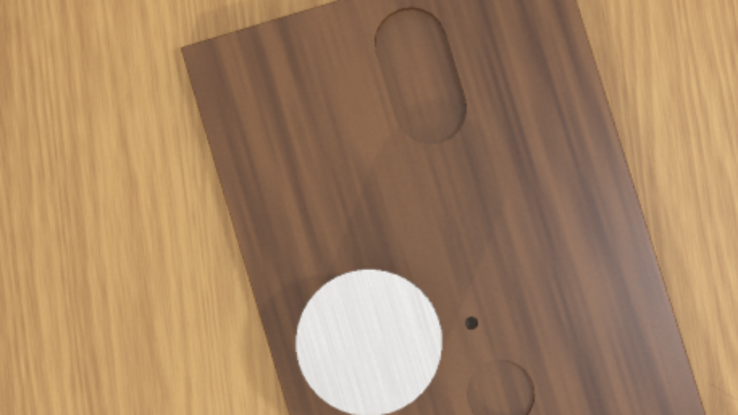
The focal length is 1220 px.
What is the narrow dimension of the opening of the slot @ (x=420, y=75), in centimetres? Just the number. 2.9
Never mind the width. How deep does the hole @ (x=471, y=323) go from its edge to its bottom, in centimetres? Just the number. 0.8
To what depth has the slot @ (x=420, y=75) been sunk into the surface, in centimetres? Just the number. 0.5
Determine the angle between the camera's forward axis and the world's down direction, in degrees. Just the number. 5
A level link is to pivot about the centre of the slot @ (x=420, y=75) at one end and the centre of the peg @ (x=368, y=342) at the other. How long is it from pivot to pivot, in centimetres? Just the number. 10.7
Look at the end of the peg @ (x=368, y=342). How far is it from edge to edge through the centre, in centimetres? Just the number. 5.4
